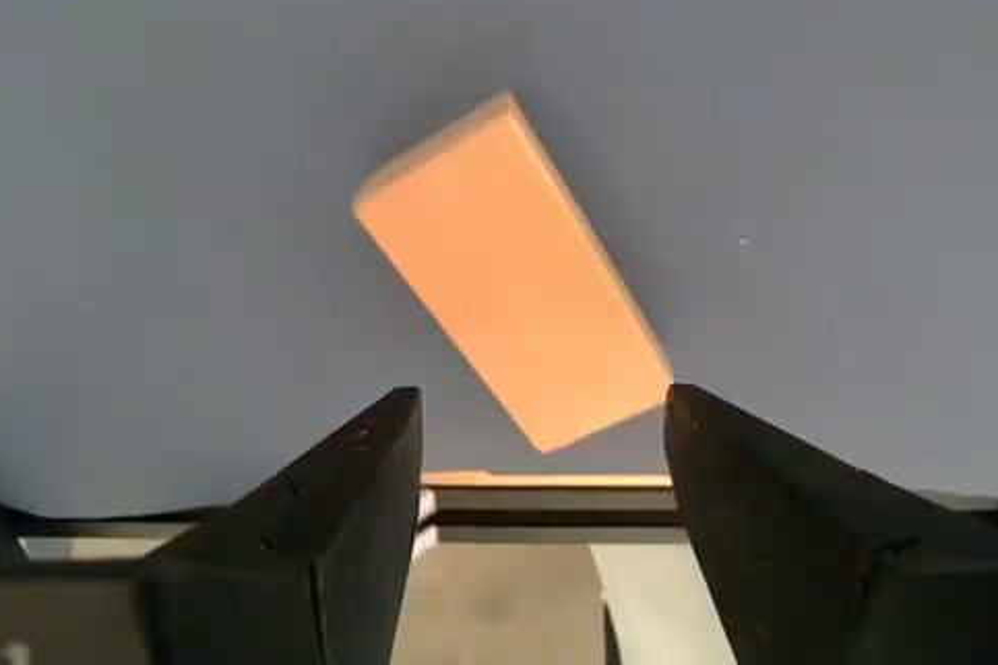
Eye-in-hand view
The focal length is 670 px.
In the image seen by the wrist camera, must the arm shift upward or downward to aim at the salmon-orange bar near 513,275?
up
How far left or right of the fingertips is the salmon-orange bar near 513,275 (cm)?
0.4 to the left
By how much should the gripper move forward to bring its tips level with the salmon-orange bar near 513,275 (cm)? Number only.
1.9
